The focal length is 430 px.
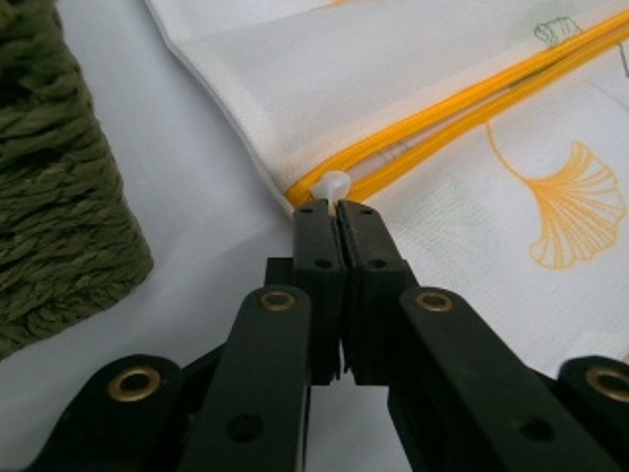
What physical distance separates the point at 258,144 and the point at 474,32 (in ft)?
0.358

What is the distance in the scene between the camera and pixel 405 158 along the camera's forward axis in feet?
0.444

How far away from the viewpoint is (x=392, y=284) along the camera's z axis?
7.8cm

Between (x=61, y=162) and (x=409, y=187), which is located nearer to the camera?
(x=61, y=162)

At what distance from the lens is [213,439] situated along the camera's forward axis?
0.047 meters

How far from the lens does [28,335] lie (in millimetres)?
97

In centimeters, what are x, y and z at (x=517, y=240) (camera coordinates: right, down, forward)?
(6.5, 0.2, 13.8)

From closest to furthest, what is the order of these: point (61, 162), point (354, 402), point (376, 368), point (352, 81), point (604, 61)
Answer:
1. point (61, 162)
2. point (376, 368)
3. point (354, 402)
4. point (352, 81)
5. point (604, 61)

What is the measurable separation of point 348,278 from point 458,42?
12.9 centimetres

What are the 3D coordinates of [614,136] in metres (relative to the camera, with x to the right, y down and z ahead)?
(0.122, -0.040, 0.175)

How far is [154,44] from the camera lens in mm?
145

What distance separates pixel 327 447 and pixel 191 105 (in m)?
0.108

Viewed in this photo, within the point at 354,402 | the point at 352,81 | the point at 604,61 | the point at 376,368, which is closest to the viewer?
the point at 376,368

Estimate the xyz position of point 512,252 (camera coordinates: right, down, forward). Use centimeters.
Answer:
(6.2, 0.5, 13.5)

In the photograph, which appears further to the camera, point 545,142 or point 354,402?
point 545,142

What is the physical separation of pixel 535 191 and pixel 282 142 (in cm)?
9.3

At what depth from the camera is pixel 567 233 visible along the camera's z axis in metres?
0.145

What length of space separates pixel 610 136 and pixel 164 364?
0.627 feet

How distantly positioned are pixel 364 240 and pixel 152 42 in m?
0.111

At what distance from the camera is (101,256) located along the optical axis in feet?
0.290

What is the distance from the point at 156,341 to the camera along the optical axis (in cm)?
10.7

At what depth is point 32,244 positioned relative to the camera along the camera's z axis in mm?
74

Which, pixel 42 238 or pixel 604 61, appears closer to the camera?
pixel 42 238
